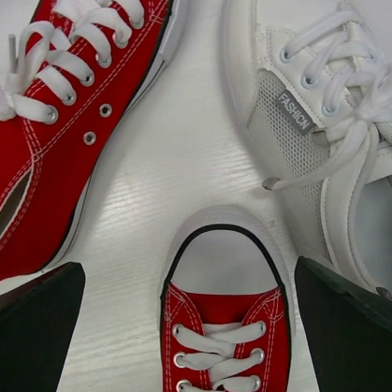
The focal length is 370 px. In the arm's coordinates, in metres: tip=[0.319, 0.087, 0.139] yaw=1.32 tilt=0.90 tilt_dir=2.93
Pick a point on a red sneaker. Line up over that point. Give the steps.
Red sneaker: at (222, 368)
Where the gripper would land: (198, 255)
Offset right in the picture ≈ 0.013 m
Offset up in the picture ≈ -0.065 m
Picture right, in the arm's axes = (cos(yaw), sin(yaw)) = (cos(1.32), sin(1.32)) = (0.248, 0.969)
Picture up, in the arm's axes = (-sin(yaw), cos(yaw)) = (-0.969, 0.248)
Move = offset right × picture right + offset up × picture up = 0.013 × (0.248, 0.969) + (-0.065) × (-0.969, 0.248) = (0.066, -0.004) m
Goal = tip + move = (0.319, 0.087) + (0.066, -0.004) = (0.385, 0.083) m
Length of the move = √(0.066² + (-0.004)²) = 0.066 m
Lined up already (within 0.02 m)? 0.066 ≥ 0.02, so no
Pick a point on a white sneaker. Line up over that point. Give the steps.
White sneaker: at (341, 152)
Where the gripper would land: (198, 255)
Offset right in the picture ≈ 0.071 m
Offset up in the picture ≈ 0.051 m
Picture right, in the arm's axes = (cos(yaw), sin(yaw)) = (cos(1.32), sin(1.32)) = (0.248, 0.969)
Picture up, in the arm's axes = (-sin(yaw), cos(yaw)) = (-0.969, 0.248)
Move = offset right × picture right + offset up × picture up = 0.071 × (0.248, 0.969) + 0.051 × (-0.969, 0.248) = (-0.032, 0.081) m
Goal = tip + move = (0.319, 0.087) + (-0.032, 0.081) = (0.287, 0.168) m
Length of the move = √((-0.032)² + 0.081²) = 0.087 m
Lined up already (within 0.02 m)? 0.087 ≥ 0.02, so no
